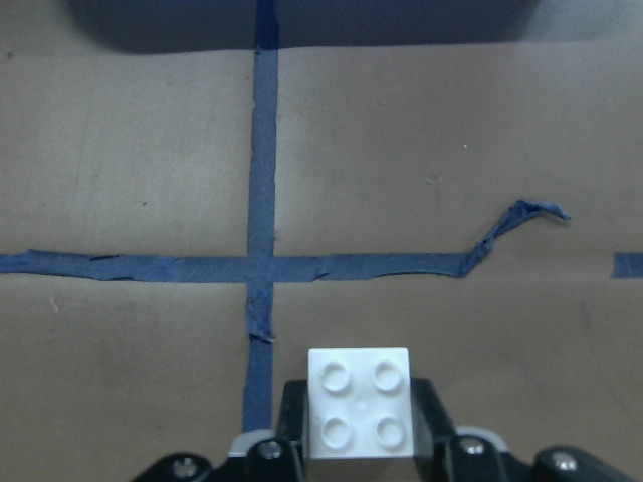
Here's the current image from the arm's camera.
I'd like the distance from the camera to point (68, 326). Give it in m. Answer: 0.168 metres
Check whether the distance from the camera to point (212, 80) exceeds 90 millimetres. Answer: yes
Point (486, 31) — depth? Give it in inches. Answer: 8.2 inches
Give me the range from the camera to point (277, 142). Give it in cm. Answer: 19.1 centimetres
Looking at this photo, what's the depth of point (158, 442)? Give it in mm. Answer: 158 millimetres
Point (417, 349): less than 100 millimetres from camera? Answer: no
